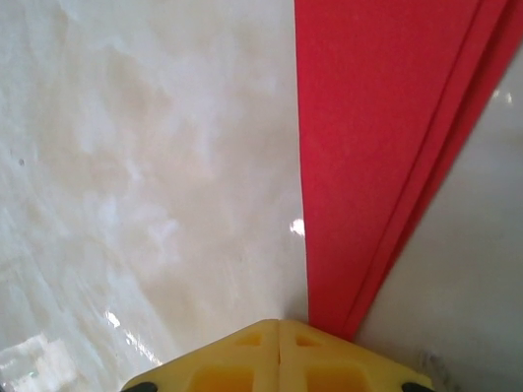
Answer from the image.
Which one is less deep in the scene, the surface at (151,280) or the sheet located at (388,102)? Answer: The sheet located at (388,102), it seems.
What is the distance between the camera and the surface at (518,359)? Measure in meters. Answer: Roughly 0.059 m.
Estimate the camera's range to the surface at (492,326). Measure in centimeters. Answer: Looks like 6.1 cm.
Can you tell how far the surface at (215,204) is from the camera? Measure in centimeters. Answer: Its depth is about 9.8 cm.
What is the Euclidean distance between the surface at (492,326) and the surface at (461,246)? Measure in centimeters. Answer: Around 1.4 cm, point to point.
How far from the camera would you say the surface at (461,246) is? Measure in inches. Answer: I'd estimate 2.4 in.
